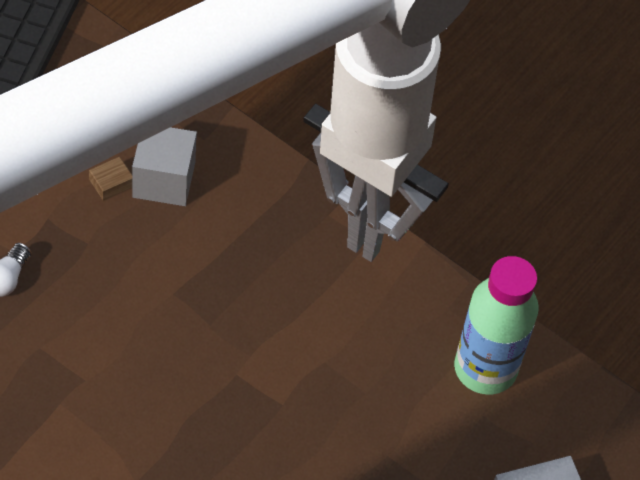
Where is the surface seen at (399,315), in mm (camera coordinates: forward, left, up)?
(1398, -56, -53)

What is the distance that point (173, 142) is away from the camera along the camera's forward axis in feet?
4.646

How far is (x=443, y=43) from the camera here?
2.550 metres

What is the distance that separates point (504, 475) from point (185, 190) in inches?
12.15

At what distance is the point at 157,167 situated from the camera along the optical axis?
1403mm

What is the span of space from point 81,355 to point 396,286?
0.229m

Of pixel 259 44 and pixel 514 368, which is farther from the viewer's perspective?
pixel 514 368

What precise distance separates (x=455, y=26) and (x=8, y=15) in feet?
3.778

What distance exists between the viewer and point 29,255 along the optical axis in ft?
4.551

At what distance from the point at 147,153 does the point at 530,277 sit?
30.1 cm

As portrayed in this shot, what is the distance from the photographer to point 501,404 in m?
1.366

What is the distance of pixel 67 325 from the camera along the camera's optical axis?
137.3 cm

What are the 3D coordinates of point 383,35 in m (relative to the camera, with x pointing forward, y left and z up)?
(0.996, -0.032, 0.103)

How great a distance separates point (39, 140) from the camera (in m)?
0.821

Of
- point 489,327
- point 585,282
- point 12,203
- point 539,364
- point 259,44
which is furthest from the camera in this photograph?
point 585,282

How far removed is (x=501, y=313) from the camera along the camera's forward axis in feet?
4.233

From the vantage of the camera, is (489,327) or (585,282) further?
(585,282)
